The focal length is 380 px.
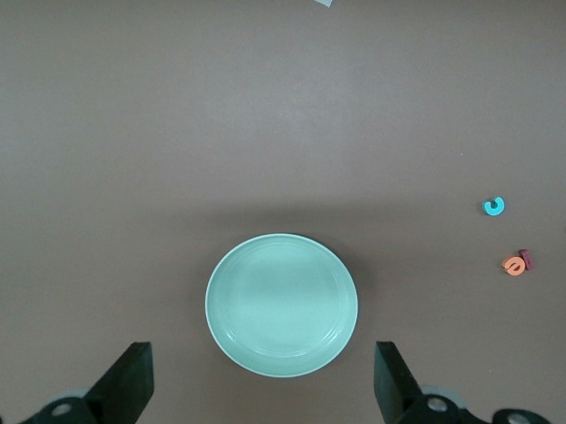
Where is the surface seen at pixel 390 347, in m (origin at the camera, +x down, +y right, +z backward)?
(0.051, 0.041, -0.141)

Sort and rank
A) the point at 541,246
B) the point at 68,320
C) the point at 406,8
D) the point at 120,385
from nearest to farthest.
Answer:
the point at 120,385
the point at 406,8
the point at 541,246
the point at 68,320

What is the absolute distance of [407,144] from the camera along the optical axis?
47.0 cm

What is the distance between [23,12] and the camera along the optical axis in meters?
0.46

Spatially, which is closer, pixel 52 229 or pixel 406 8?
pixel 406 8

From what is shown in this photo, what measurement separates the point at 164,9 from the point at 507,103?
0.44m

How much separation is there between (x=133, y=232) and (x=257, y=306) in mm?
193

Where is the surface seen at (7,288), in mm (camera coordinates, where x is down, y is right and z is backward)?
(107, -383, -524)

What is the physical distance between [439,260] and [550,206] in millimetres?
157

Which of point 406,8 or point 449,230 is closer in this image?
point 406,8

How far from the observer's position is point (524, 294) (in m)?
0.49

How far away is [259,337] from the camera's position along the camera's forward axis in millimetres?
515

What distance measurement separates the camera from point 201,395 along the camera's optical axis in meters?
0.54

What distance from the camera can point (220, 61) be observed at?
464 millimetres

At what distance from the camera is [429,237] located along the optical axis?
0.49 meters

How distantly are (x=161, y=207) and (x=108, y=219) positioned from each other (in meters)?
0.07

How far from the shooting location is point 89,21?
0.46 m

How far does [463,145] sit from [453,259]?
14.9 cm

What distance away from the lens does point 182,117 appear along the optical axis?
47.7 cm

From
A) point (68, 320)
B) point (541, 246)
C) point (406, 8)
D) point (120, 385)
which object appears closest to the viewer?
point (120, 385)

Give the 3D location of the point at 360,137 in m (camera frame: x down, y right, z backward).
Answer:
(-0.094, 0.098, -0.472)

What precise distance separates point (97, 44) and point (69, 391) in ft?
1.58

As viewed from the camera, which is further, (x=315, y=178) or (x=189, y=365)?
(x=189, y=365)
